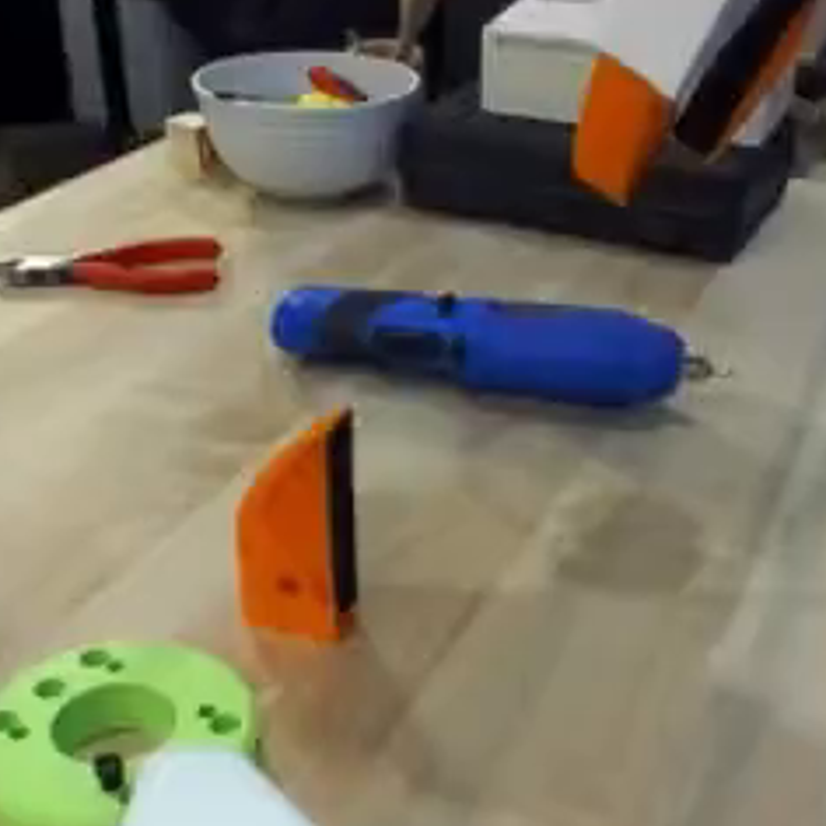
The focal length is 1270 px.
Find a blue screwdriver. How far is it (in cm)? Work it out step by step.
Location: (575, 355)
Endpoints: (275, 324), (710, 368)
Size in the image = √((710 − 275)² + (368 − 324)²) = 437 px
Physical size ≈ 22.6 cm
Depth = focal length × physical size ÷ size in the image = 1270 × 22.6 ÷ 437 = 65.7 cm
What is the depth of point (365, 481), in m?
0.561
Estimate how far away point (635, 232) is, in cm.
79.6
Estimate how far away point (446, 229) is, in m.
0.830
